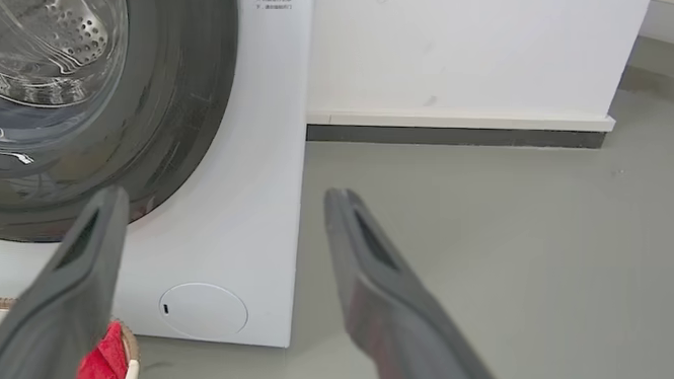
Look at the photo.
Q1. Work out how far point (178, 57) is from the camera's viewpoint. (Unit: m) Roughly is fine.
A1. Close to 0.39 metres.

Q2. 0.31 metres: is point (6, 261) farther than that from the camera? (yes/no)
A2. Yes

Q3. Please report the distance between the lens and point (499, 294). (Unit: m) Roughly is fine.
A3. 0.86 metres from the camera.

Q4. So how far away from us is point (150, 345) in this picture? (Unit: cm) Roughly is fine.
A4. Maybe 68 centimetres.

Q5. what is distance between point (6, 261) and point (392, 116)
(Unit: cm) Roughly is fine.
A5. Around 84 centimetres.

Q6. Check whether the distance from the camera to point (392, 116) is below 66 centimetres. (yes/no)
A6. No

